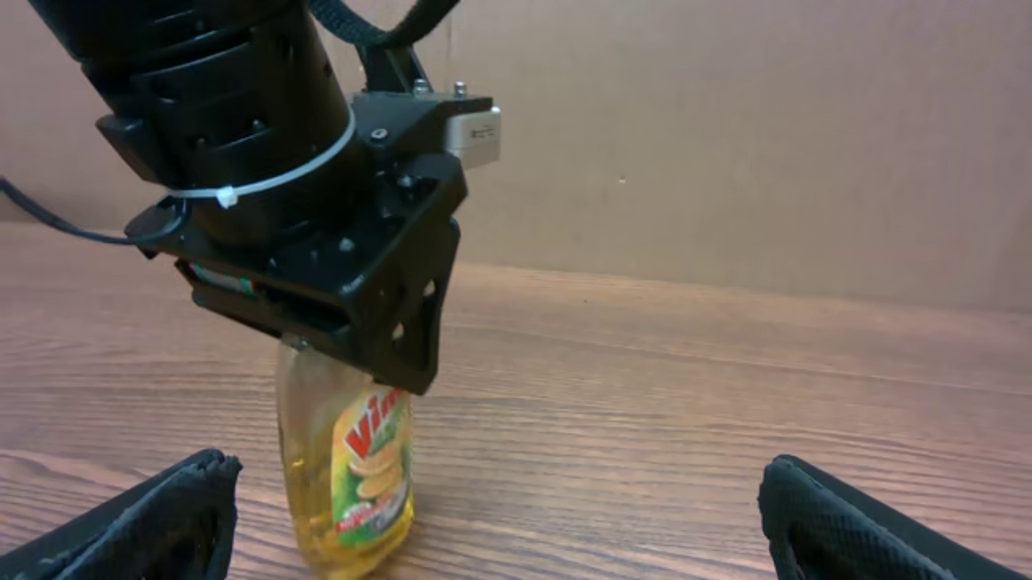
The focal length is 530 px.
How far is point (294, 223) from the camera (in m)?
0.148
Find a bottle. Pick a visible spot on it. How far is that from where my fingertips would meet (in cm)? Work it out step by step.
Where the fingertips would meet: at (510, 479), depth: about 9.5 cm
Bottle: at (345, 416), depth: about 20.0 cm
Ahead = object depth - fingertip depth = 20.0 - 9.5 = 10.5 cm
Right of the fingertips: about -6.3 cm
Down from the fingertips: about 1.4 cm
Total distance = sqrt(ahead^2 + right^2 + down^2) = sqrt(10.5^2 + (-6.3)^2 + 1.4^2) = 12.3 cm
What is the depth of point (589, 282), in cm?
60.6
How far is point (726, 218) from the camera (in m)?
0.578
